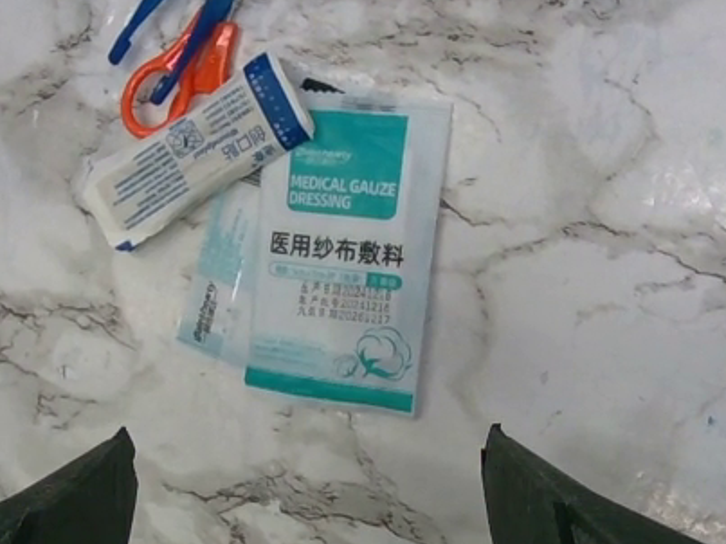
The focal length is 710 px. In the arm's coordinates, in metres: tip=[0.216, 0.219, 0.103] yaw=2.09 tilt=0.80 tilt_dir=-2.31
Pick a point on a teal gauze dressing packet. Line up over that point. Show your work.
Teal gauze dressing packet: at (350, 206)
Where the gripper would land: (393, 393)
Error right in the picture ≈ -0.014 m
Error up in the picture ≈ 0.059 m
Picture right, in the arm's axes = (cos(yaw), sin(yaw)) = (cos(2.09), sin(2.09)) = (-0.496, 0.868)
Picture up, in the arm's axes = (-sin(yaw), cos(yaw)) = (-0.868, -0.496)
Move = error right · picture right + error up · picture up = -0.014 · (-0.496, 0.868) + 0.059 · (-0.868, -0.496) = (-0.044, -0.041) m
Target = tip + move = (0.216, 0.219) + (-0.044, -0.041) = (0.172, 0.178) m
Distance to move = √((-0.044)² + (-0.041)²) = 0.060 m
Lined up before moving (within 0.02 m)? 0.060 ≥ 0.02, so no
